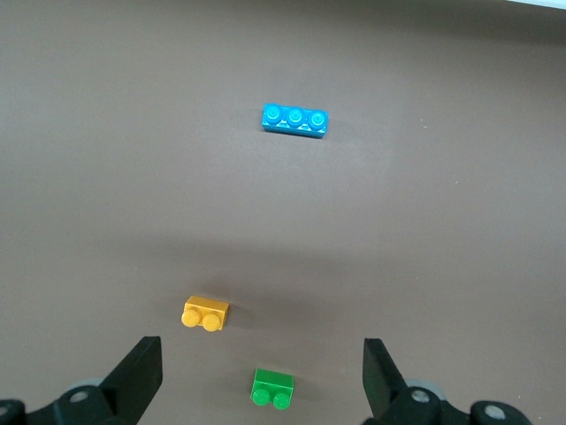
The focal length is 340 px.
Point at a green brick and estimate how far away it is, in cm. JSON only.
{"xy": [271, 387], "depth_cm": 53.0}
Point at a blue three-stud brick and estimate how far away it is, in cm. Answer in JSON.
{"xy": [294, 119], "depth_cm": 48.4}
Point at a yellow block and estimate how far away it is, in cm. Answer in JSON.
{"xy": [207, 313], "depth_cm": 51.9}
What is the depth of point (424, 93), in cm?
53.8
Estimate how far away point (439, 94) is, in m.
0.539
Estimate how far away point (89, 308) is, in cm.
55.7
